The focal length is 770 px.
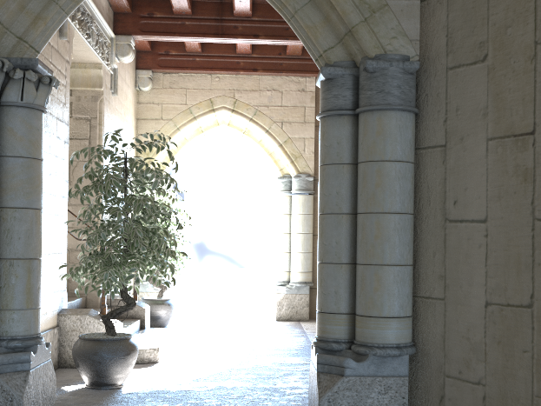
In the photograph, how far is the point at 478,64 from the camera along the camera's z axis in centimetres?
325

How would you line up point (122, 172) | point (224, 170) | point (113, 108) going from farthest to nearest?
point (224, 170) → point (113, 108) → point (122, 172)

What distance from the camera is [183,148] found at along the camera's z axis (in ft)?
30.9

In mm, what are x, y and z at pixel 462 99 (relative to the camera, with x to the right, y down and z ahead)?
(830, -446, 3322)

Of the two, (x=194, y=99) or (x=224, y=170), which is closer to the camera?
(x=194, y=99)

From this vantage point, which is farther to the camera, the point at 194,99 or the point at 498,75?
the point at 194,99

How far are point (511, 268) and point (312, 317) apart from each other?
6548 millimetres

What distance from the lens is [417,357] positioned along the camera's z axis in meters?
3.49

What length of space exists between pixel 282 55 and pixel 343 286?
6.04m

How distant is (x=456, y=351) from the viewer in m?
3.28

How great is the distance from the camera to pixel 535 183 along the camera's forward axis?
116 inches

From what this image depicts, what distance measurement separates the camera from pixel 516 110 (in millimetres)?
3055

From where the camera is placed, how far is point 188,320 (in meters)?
9.10

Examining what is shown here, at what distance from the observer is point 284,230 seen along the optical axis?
938 centimetres

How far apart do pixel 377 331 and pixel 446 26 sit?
1.39 m

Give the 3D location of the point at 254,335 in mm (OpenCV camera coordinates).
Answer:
(-165, 1326, 7682)

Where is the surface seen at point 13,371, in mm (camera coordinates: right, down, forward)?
(-1131, 743, 3399)

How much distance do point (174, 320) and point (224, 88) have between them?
2823 mm

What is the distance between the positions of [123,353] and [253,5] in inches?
166

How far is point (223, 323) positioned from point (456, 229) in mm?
5741

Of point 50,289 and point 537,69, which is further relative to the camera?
point 50,289

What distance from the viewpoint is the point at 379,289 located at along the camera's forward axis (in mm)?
3395

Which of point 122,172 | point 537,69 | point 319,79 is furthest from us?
point 122,172
